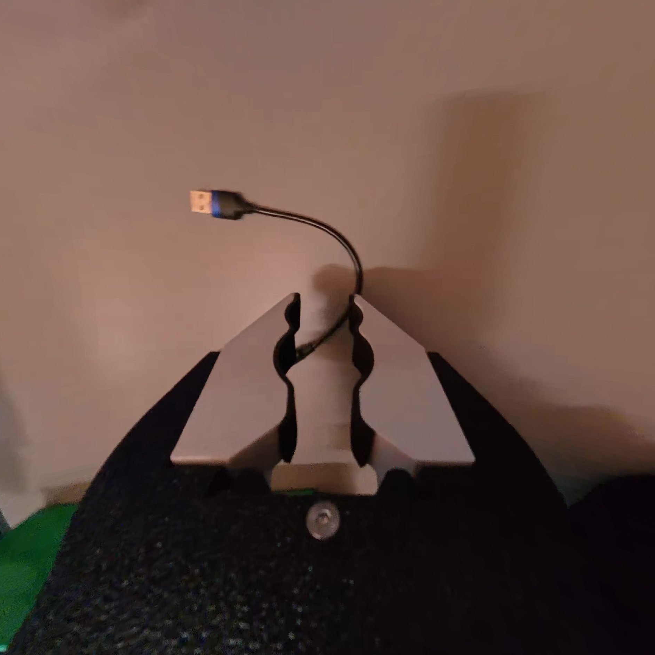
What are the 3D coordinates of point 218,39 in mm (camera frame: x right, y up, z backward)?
(-57, 148, -144)

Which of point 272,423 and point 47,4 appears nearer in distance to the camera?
point 272,423

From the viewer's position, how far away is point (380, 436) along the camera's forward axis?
68 millimetres

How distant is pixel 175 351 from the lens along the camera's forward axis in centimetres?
20.0

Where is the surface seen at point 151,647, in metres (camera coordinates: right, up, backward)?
(-0.024, -0.042, -0.037)

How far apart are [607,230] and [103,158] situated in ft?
0.95

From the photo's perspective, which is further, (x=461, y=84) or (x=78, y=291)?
(x=78, y=291)

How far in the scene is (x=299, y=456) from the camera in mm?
216

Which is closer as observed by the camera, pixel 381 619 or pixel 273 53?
pixel 381 619

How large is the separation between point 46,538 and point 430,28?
41.0 cm

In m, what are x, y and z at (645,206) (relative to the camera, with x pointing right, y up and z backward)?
(0.163, 0.062, -0.146)

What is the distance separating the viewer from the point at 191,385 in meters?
0.08

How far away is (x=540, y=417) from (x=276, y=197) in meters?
0.22

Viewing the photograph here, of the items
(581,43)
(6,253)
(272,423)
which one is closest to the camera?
(272,423)

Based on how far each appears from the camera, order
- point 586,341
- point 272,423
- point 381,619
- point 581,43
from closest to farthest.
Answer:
point 381,619
point 272,423
point 581,43
point 586,341

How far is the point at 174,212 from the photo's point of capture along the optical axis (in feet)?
0.56

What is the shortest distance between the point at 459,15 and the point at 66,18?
20.2 cm

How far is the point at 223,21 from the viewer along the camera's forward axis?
5.58 inches

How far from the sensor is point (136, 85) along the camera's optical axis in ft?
0.51

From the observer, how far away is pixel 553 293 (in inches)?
6.41

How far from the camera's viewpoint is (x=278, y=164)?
0.520ft

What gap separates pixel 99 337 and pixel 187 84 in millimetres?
174

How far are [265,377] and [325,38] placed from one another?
16.9cm
